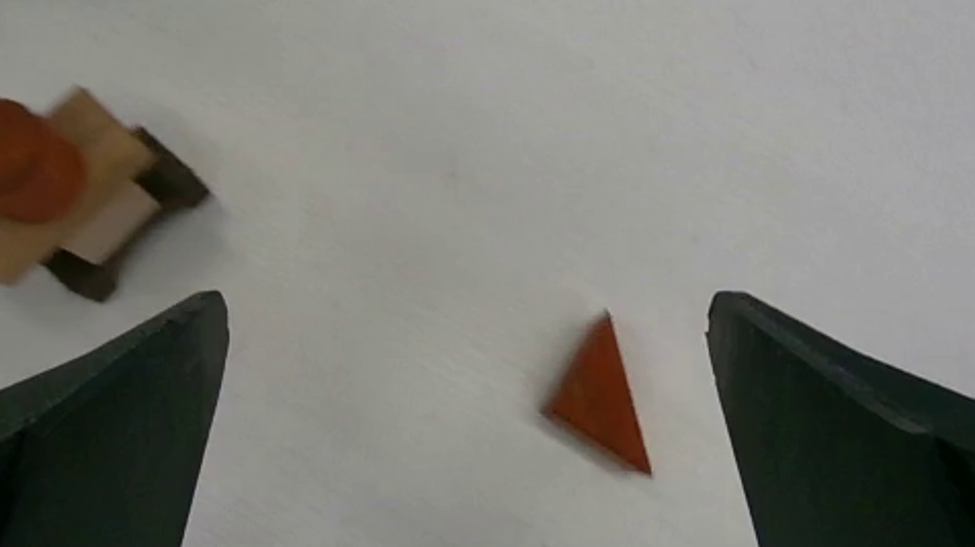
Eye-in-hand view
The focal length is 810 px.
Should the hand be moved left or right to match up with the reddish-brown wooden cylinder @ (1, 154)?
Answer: left
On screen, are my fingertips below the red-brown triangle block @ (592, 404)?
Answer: no
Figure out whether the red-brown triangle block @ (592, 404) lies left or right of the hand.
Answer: right
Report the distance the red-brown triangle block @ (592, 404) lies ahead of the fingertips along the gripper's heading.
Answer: about 4.6 cm
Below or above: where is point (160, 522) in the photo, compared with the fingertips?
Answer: below
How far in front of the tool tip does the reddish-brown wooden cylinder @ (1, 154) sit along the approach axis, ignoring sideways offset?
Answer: about 7.1 cm
